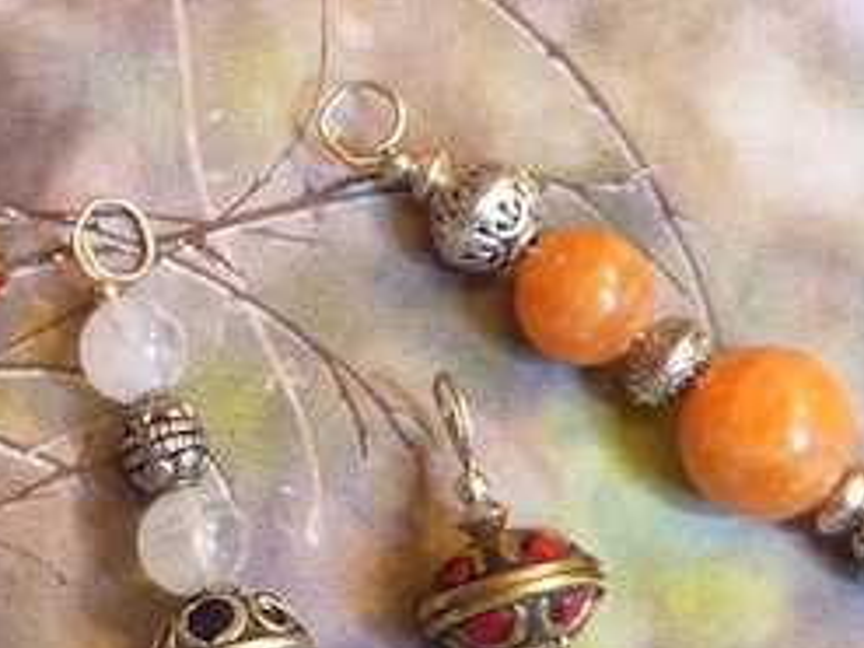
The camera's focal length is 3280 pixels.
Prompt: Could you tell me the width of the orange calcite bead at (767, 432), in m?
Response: Close to 0.014 m.

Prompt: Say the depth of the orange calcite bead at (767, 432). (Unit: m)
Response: That's 0.260 m.

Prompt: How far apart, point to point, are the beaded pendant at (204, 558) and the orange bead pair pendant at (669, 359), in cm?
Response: Roughly 4.1 cm.

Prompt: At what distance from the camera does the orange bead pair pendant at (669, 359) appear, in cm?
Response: Approximately 26.4 cm.

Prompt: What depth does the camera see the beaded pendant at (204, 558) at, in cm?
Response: I'd say 25.9 cm.

